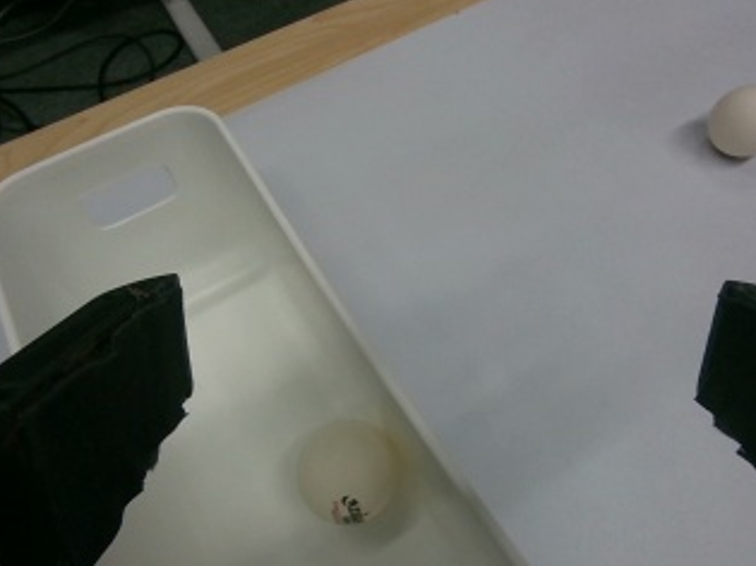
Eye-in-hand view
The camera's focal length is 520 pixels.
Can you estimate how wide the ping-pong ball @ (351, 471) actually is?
about 46 mm
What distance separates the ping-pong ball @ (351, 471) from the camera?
about 224 mm
